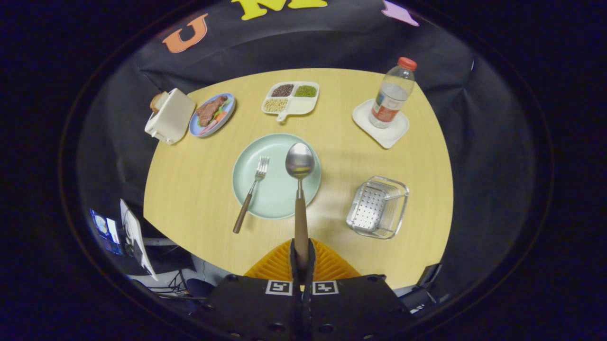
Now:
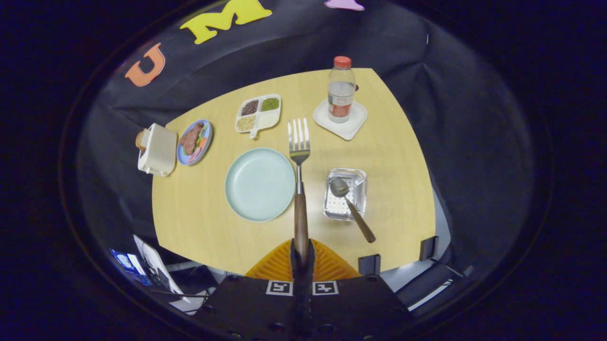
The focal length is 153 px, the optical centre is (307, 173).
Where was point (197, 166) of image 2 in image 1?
[208, 139]
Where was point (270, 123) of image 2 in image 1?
[302, 111]
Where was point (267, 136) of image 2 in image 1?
[296, 123]
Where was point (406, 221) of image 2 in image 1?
[419, 246]
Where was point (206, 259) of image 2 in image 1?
[190, 245]
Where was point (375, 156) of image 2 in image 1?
[409, 171]
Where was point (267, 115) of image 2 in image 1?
[300, 102]
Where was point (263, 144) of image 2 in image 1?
[290, 131]
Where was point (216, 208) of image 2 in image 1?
[215, 191]
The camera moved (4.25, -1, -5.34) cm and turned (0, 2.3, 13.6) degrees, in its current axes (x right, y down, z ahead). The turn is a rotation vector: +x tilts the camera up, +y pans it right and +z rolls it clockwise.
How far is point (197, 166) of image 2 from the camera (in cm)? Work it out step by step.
Match in image 1: (208, 139)
Lens distortion: too large to triangulate
Depth ~ 44.0 cm
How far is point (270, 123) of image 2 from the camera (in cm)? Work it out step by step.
Match in image 1: (302, 111)
Lens distortion: too large to triangulate
Depth ~ 42.9 cm
